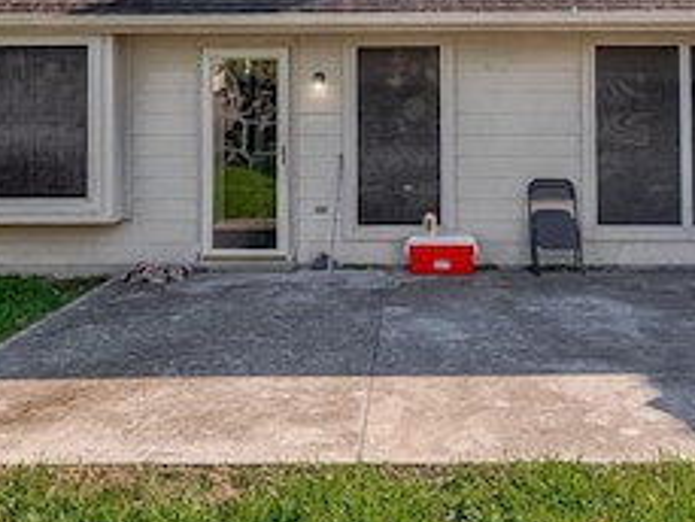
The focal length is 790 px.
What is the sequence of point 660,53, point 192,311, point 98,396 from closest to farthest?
point 98,396
point 192,311
point 660,53

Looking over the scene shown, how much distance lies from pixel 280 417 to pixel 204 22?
4.40m

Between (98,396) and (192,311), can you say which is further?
(192,311)

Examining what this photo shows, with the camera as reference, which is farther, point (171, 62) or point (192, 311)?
point (171, 62)

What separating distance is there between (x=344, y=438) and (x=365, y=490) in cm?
55

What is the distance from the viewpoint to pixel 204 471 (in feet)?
11.2

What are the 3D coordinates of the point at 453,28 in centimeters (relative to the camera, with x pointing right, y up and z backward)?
(100, 220, -717)

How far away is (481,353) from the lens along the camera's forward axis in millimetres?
5010

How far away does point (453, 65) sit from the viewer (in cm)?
751

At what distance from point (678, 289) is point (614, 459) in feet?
12.3

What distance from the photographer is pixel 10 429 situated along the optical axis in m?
3.88

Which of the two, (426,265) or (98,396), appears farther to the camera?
(426,265)

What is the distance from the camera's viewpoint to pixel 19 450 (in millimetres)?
3629

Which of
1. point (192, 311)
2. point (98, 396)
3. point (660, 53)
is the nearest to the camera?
point (98, 396)

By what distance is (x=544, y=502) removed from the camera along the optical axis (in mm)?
3058

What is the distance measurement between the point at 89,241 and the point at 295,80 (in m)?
2.55

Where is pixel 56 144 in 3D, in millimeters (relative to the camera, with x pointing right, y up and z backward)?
(-2704, 1128, -7374)

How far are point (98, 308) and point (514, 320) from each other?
3.22 m

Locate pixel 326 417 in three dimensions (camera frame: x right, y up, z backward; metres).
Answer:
(-0.10, -0.72, -3.97)

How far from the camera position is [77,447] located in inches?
144

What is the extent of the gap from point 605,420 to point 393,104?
175 inches

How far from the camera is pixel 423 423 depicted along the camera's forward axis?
3868mm

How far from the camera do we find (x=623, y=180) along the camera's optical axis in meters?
7.57
